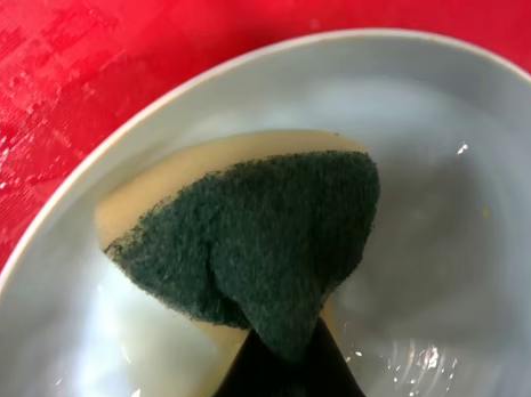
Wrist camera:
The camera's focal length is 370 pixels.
Give your best guess for how wide the green sponge at (241, 251) is. (Unit: centimetres)
4 centimeters

The green sponge at (241, 251) is how far from the camera? (Unit: centimetres)
7 centimeters

